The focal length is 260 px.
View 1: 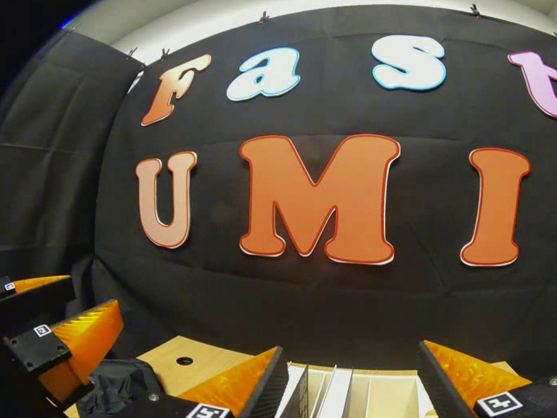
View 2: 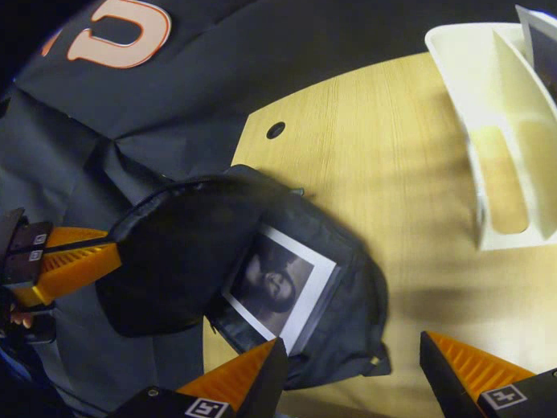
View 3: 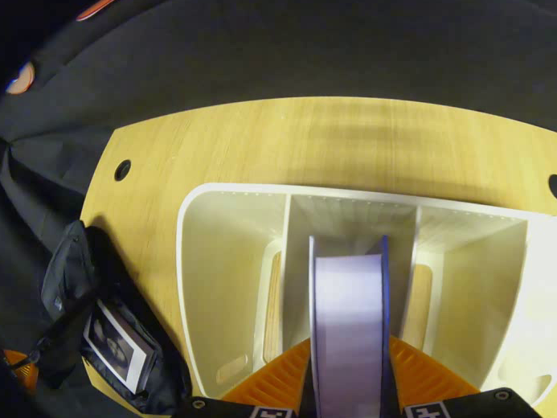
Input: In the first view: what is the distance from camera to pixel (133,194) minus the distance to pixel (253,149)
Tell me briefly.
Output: Around 19 cm, I think.
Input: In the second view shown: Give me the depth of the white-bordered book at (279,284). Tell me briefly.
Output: About 35 cm from the camera.
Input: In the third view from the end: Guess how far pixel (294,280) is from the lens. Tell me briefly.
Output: Pixel (294,280) sits about 58 cm away.
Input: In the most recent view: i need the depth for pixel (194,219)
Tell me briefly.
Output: Close to 21 cm.
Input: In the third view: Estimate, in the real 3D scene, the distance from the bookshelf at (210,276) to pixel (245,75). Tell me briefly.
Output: Best guess: 32 cm.
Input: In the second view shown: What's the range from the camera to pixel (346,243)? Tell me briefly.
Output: The camera is 32 cm from pixel (346,243).
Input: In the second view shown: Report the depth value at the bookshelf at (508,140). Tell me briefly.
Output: The depth is 23 cm.
